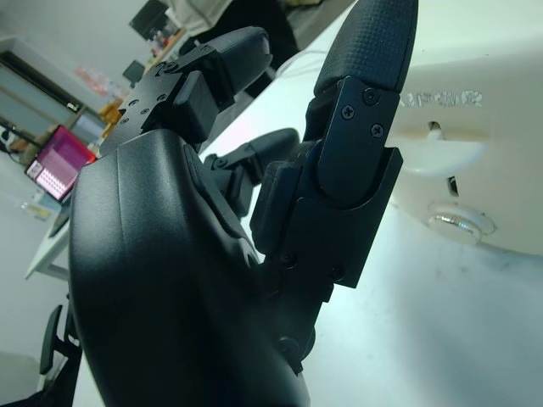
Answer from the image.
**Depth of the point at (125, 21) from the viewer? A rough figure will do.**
Roughly 2881 mm.

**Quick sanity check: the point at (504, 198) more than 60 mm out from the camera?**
Yes.

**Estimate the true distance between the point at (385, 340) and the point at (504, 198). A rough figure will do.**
Close to 127 mm.

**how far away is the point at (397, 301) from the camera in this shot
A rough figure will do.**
The point at (397, 301) sits about 194 mm away.

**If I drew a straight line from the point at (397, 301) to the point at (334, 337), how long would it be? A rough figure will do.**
About 59 mm apart.

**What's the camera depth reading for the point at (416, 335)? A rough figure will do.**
176 mm, roughly.

